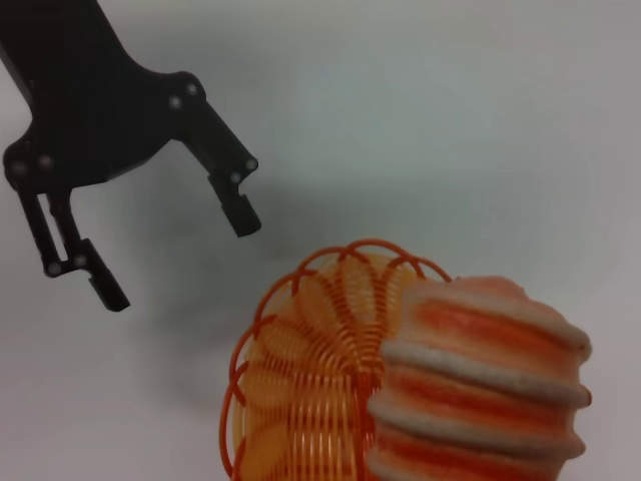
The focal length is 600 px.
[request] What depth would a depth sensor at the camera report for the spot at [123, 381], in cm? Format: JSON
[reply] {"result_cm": 31.3}
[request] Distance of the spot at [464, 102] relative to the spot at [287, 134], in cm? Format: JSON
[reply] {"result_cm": 11.4}
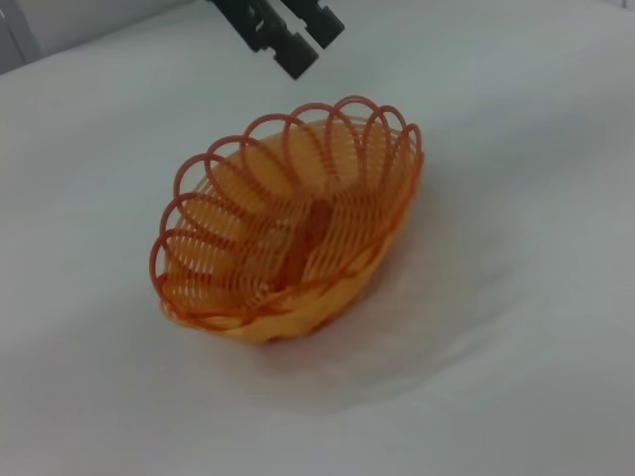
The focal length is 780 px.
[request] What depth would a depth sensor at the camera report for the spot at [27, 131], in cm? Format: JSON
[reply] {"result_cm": 65.0}
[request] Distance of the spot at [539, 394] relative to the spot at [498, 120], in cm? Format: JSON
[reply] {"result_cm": 22.7}
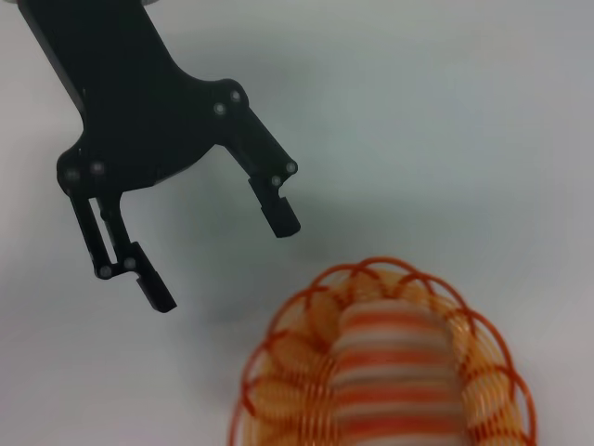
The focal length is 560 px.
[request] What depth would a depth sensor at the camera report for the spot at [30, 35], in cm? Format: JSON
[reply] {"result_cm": 38.7}
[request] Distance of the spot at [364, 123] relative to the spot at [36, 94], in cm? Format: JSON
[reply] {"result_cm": 21.5}
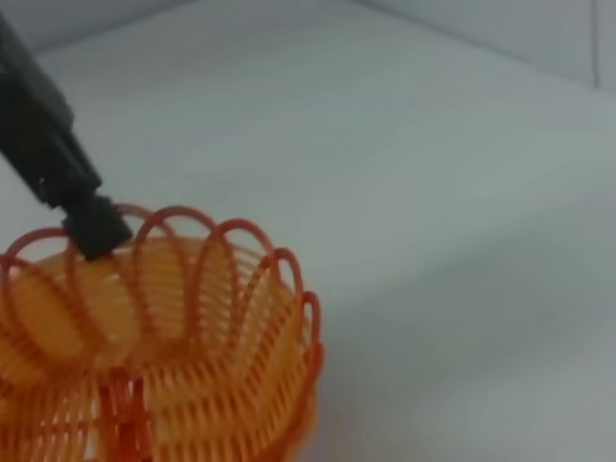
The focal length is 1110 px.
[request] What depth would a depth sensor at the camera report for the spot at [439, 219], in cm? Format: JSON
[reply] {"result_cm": 53.6}
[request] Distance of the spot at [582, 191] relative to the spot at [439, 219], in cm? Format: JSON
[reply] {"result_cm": 6.9}
